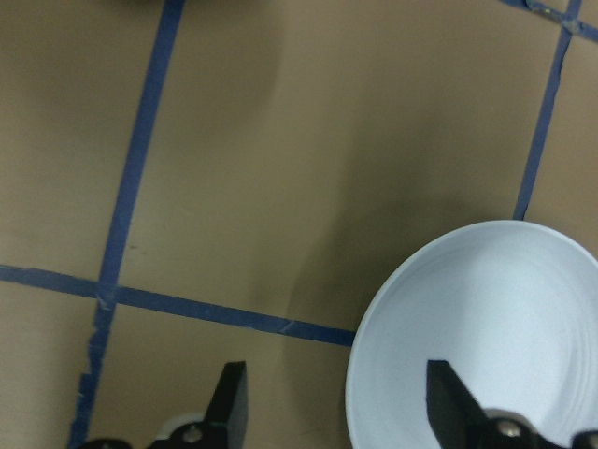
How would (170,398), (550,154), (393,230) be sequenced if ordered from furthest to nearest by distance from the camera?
(550,154) → (393,230) → (170,398)

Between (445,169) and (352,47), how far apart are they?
0.315ft

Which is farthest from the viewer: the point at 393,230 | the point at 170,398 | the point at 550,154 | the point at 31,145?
the point at 550,154

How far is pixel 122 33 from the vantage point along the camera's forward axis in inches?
9.15

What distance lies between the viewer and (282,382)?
0.263 meters

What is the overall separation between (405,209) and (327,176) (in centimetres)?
5.5

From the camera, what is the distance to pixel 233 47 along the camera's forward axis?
0.805 ft

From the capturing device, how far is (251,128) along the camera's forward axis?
0.822 feet

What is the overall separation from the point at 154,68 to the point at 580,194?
0.952ft

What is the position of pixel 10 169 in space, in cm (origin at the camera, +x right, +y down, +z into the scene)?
(-15.2, -2.9, 22.5)

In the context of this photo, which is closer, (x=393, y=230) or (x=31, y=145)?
(x=31, y=145)

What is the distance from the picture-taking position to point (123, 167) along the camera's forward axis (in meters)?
0.237

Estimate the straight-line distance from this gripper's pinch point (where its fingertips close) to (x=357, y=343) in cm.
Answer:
8.3

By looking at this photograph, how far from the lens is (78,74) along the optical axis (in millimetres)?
229

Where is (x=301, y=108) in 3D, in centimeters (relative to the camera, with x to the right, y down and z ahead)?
(0.0, -7.0, 25.6)

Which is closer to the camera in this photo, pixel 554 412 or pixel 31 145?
pixel 31 145

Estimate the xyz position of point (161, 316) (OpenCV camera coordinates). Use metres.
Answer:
(-0.080, 0.051, 0.246)

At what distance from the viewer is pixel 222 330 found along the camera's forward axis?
0.833ft

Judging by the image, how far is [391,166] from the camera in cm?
27.1

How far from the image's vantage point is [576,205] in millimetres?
302

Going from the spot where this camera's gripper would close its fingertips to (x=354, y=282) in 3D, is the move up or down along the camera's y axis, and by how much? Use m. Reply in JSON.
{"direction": "up", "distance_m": 0.022}

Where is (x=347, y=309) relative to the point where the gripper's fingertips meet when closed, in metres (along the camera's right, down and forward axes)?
(0.016, -0.006, 0.109)

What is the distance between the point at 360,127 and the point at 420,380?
166mm

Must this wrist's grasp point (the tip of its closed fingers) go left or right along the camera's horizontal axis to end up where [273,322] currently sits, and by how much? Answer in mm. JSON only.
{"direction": "left", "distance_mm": 29}

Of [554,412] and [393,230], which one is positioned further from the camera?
[554,412]

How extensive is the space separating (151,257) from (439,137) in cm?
19.0

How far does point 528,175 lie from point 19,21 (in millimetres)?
315
